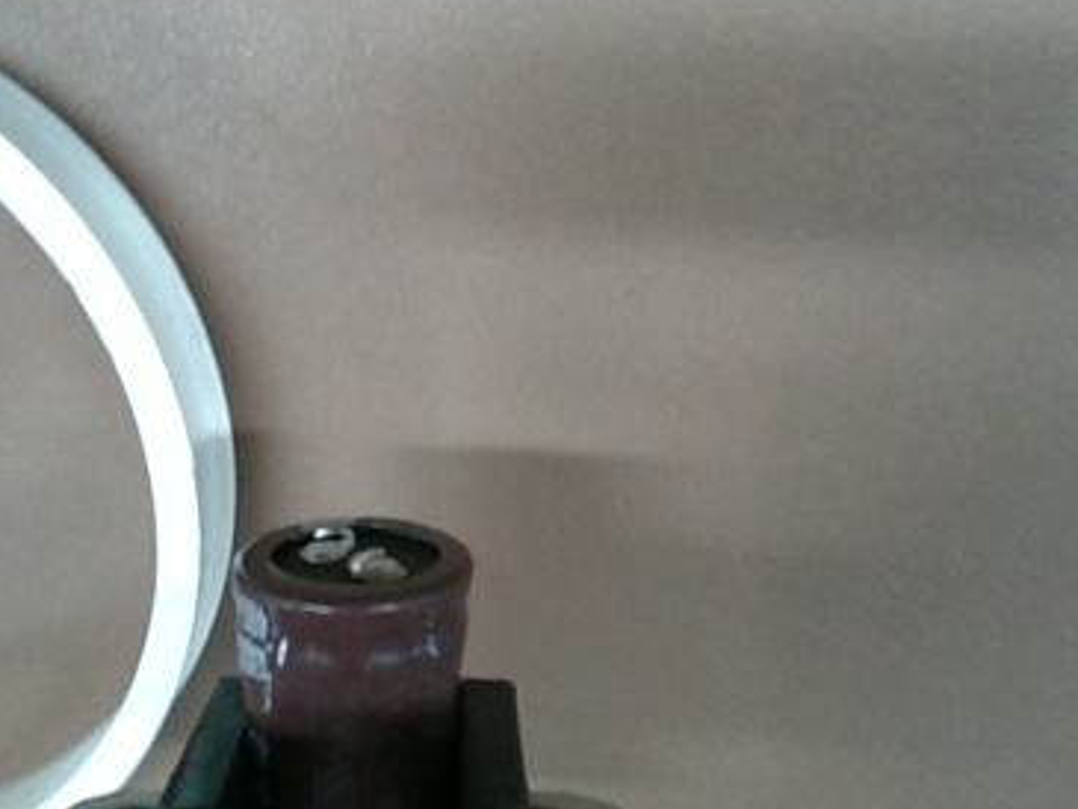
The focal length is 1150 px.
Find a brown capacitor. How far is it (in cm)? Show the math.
Pixel: (352, 606)
Edge pixels: (267, 783), (456, 783)
Size in the image = 456 - 267 = 189 px
Physical size ≈ 2.3 cm
Distance from the camera = focal length × physical size / size in the image = 1150 × 2.3 / 189 = 14.0 cm
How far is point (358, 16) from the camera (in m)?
0.181
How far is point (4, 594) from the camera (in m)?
0.213
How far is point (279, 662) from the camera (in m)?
0.131
